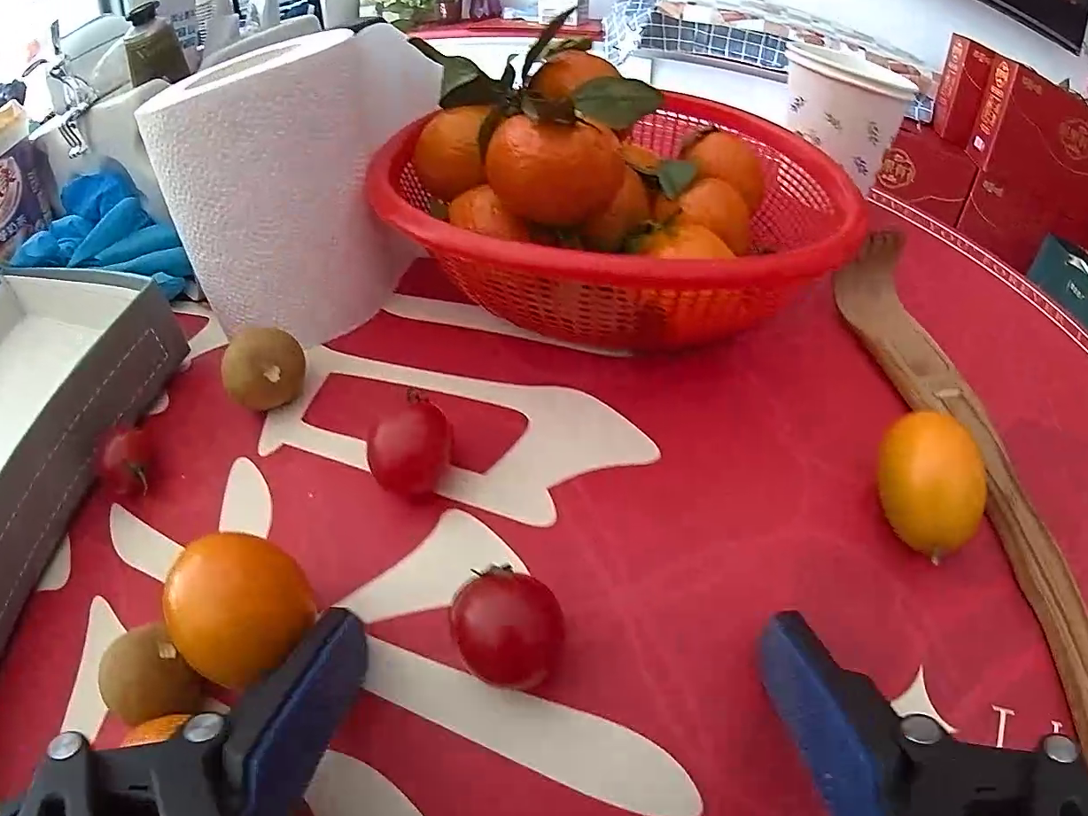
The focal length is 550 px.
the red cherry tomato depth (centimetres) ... 10
